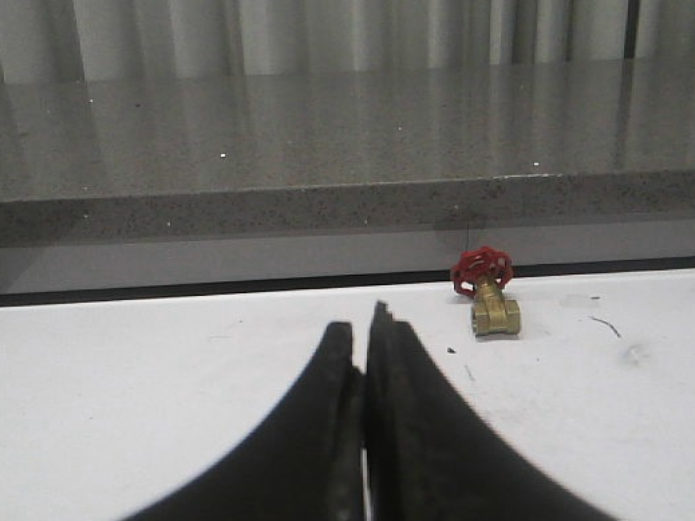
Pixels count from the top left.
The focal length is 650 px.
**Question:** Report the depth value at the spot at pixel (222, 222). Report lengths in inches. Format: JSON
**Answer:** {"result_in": 22}

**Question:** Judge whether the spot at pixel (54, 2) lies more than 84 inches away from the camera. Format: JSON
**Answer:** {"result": false}

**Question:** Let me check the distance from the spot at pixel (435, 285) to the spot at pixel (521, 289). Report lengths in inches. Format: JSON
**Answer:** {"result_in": 3}

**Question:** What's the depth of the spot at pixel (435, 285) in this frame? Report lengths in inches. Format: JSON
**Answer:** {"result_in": 23}

